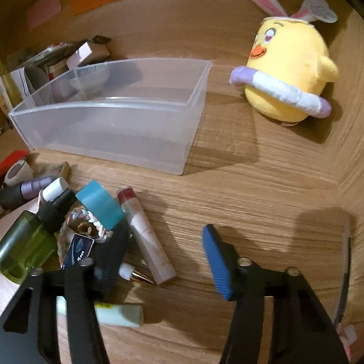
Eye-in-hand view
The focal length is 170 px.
What's the depth to the purple-capped bottle at (29, 188) (meters)?
It's roughly 0.127 m from the lens.
What's the depth to the teal tape roll at (99, 204) (meters)?
It's roughly 0.106 m from the lens.
What's the depth to the green spray bottle at (24, 243) (meters)?
It's roughly 0.081 m from the lens.
What's the depth to the surface at (255, 227) (meters)?
It's roughly 0.132 m from the lens.
What's the depth to the pink-white tube at (146, 238) (meters)?
It's roughly 0.112 m from the lens.
What's the depth to the surface at (288, 273) (meters)?
It's roughly 0.063 m from the lens.
Find out if the surface at (195, 201) is farther than 0.2 m from the camera
Answer yes or no.
no
the depth at the surface at (264, 84) (meters)?
0.160 m from the camera.
